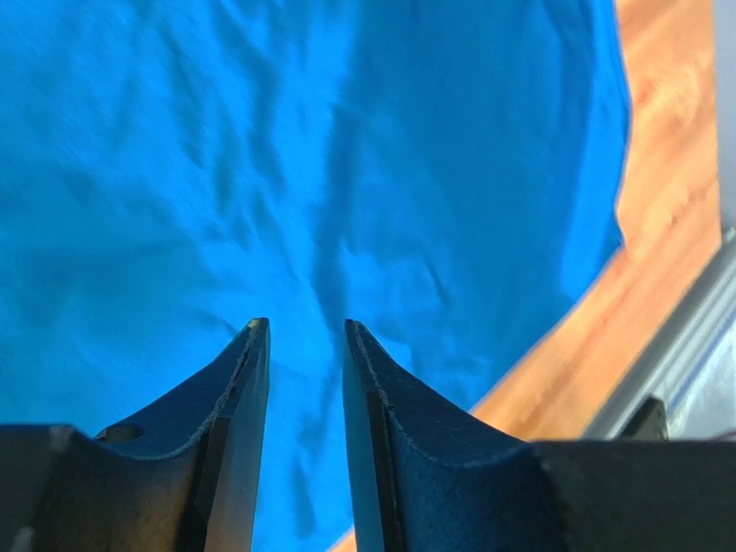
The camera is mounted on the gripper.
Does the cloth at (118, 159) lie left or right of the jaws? The answer is left.
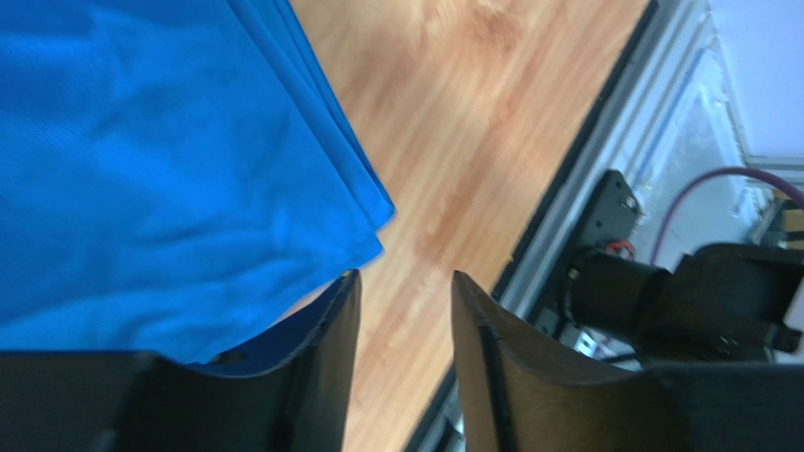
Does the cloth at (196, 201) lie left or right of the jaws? The answer is left.
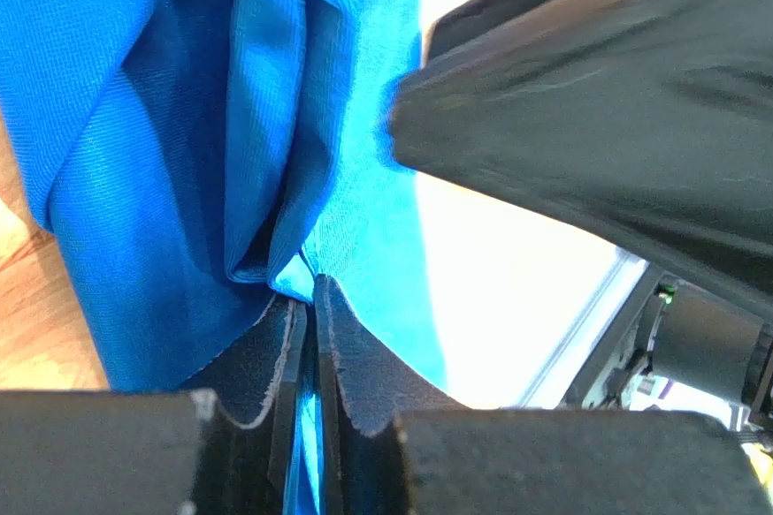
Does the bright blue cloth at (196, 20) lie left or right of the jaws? The answer is left.
